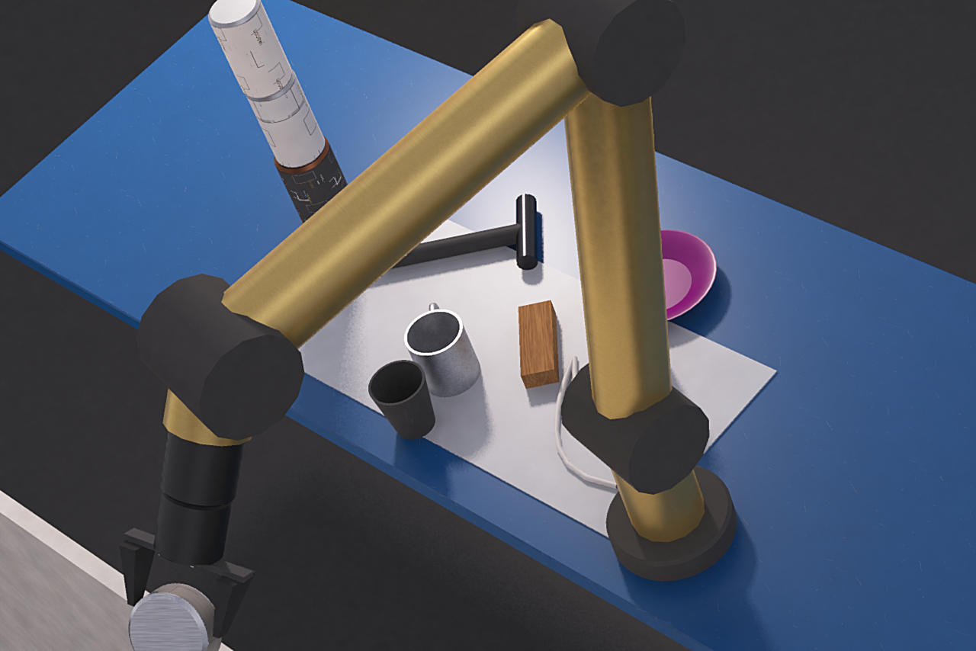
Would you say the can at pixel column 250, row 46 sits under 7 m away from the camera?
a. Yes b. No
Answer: a. Yes
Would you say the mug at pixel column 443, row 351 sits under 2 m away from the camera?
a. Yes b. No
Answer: b. No
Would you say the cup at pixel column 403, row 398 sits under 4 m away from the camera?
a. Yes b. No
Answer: a. Yes
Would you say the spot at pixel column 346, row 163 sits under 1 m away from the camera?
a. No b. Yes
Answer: a. No
